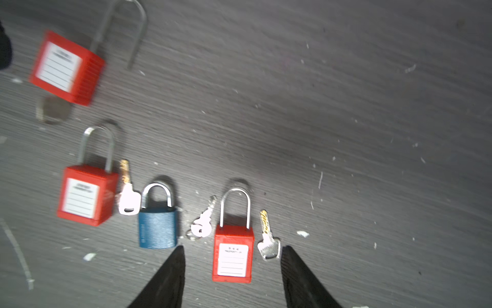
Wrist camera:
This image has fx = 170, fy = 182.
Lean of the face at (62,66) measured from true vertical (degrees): 88°
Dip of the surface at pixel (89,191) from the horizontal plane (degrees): 1°
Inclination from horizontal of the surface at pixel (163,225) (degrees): 6°
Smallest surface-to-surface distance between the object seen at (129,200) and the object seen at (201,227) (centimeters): 5.6 cm
